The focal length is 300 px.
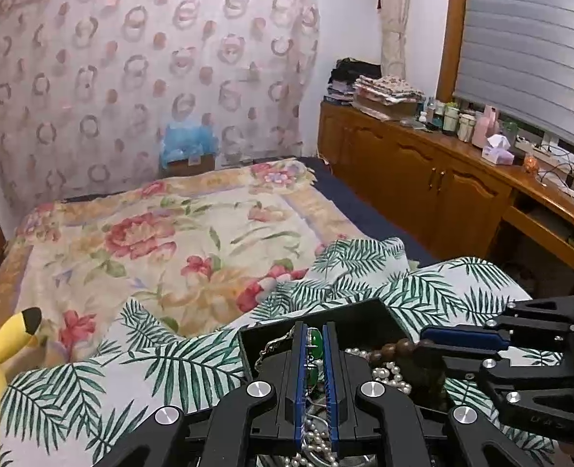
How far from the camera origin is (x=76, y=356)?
0.50 meters

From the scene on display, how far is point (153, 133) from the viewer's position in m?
1.73

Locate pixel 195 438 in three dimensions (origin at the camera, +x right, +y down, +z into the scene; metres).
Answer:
(-0.026, 0.053, 0.062)

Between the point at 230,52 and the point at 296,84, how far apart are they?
52.5 cm

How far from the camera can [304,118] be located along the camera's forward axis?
2125 mm

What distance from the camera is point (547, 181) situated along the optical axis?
0.99 m

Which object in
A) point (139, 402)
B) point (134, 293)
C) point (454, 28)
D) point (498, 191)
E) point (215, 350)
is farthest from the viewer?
point (454, 28)

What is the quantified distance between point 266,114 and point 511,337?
2.04 m

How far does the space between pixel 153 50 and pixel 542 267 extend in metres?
2.53

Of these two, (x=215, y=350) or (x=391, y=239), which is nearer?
(x=215, y=350)

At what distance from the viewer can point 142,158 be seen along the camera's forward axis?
176.7 cm

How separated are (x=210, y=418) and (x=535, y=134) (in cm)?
185.7

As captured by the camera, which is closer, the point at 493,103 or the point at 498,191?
the point at 498,191

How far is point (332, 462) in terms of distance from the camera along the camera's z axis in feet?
0.54

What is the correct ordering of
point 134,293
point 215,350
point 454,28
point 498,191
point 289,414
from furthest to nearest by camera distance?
point 454,28, point 498,191, point 134,293, point 215,350, point 289,414

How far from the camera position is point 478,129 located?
127.4 cm

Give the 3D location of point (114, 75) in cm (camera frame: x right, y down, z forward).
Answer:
(-107.2, -97.7, 140.7)

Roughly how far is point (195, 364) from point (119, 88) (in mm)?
1860

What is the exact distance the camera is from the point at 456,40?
4.470 feet

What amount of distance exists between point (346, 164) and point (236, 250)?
1369mm

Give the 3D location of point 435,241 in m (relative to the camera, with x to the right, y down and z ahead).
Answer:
(0.768, 0.031, 1.415)

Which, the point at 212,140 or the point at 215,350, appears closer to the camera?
the point at 215,350

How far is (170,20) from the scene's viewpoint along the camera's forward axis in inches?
54.54
